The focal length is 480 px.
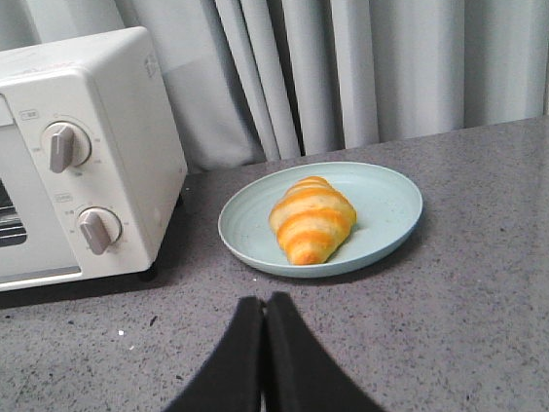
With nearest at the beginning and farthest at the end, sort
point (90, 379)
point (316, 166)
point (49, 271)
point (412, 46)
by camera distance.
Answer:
point (90, 379), point (49, 271), point (316, 166), point (412, 46)

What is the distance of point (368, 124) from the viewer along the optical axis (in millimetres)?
660

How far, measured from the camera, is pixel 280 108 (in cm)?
64.2

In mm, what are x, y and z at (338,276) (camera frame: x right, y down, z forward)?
(55, 60, 412)

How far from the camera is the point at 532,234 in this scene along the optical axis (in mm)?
419

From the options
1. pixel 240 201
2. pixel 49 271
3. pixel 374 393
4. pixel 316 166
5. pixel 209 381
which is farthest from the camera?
pixel 316 166

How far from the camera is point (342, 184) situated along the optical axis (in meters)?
0.540

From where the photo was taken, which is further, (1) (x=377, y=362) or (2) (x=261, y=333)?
(1) (x=377, y=362)

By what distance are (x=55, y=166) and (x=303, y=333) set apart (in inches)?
12.50

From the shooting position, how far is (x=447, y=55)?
0.621 metres

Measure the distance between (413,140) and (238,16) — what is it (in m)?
0.278

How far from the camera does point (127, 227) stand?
400 mm

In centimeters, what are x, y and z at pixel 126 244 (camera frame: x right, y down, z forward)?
(-12.7, 3.3, 40.7)

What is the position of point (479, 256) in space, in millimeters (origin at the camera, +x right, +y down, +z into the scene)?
(171, 42, 405)

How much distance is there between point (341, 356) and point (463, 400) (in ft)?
0.265

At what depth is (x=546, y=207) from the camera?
0.451 m

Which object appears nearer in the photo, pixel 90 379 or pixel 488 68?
pixel 90 379

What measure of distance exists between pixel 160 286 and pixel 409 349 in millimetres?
228

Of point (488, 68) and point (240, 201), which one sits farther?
point (488, 68)

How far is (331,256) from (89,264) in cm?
21.4

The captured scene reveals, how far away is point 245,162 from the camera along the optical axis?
69.1 centimetres

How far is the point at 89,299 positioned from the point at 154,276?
62 mm

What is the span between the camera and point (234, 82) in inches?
25.43
